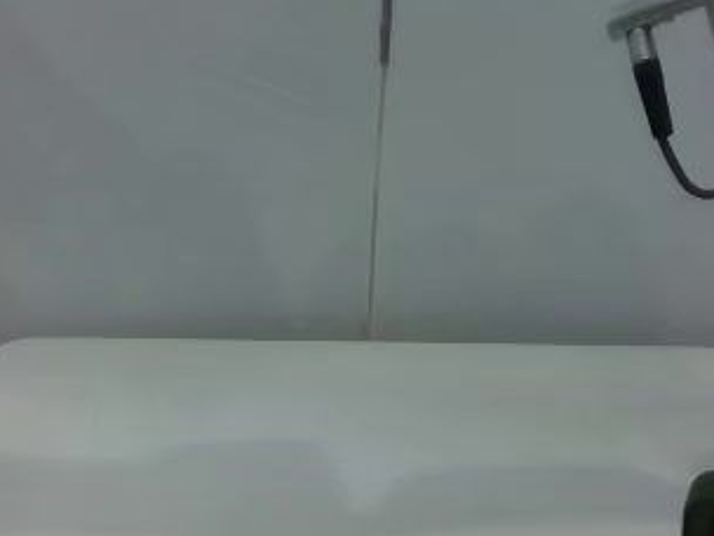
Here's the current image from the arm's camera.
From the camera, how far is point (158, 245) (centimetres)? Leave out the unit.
82.3
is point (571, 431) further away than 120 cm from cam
nope
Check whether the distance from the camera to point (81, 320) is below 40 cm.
nope
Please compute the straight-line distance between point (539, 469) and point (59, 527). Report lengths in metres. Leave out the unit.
0.229
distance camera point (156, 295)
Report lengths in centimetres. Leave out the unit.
83.2
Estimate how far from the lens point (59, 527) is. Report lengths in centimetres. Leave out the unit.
57.5
